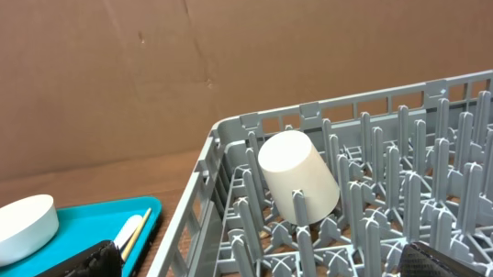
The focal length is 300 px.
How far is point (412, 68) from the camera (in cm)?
55.4
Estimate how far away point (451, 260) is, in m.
0.076
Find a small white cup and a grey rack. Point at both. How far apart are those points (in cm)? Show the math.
Small white cup: pixel (294, 168), depth: about 28.6 cm
Grey rack: pixel (387, 162), depth: about 32.4 cm
Difference in the image plane: about 10.7 cm
Depth difference = 32.4 - 28.6 = 3.8 cm
Total distance = sqrt(difference in the image plane^2 + depth difference^2) = sqrt(10.7^2 + 3.8^2) = 11.4 cm
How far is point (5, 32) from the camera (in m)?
0.578
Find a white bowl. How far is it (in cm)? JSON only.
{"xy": [10, 233], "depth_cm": 39.2}
